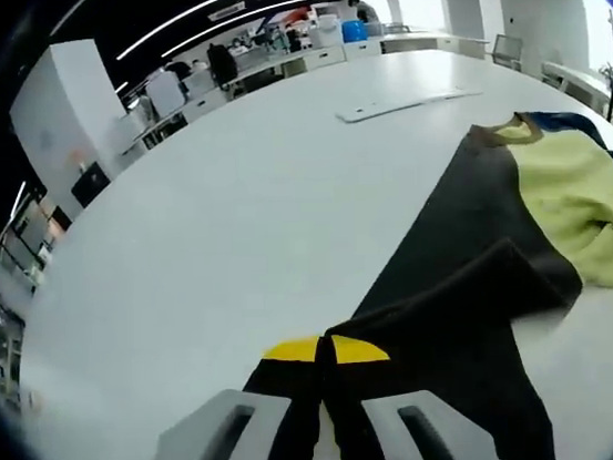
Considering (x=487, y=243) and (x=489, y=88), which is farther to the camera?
(x=489, y=88)

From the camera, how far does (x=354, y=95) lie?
38.1 centimetres

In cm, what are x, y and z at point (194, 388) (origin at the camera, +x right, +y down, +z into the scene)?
(-7.9, 10.7, 12.1)

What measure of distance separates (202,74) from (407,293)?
2.258 m

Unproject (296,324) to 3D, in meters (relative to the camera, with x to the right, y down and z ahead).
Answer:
(-0.007, 0.057, 0.136)

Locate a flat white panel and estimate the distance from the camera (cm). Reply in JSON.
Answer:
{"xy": [407, 103], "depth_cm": 30.2}

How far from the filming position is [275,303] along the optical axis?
5.91 inches

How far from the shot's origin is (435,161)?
19.6 cm

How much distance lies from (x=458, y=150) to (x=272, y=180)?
20.1 cm

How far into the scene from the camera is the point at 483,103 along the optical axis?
26.1cm

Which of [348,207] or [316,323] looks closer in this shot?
[316,323]

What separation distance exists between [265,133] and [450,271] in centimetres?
34.2

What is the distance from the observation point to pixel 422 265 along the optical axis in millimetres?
132

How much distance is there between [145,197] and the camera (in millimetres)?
383

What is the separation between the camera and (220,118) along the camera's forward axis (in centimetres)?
59.9

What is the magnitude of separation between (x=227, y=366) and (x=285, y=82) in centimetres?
81.0

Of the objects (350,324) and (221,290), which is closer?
(350,324)

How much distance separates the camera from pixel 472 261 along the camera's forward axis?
4.61 inches
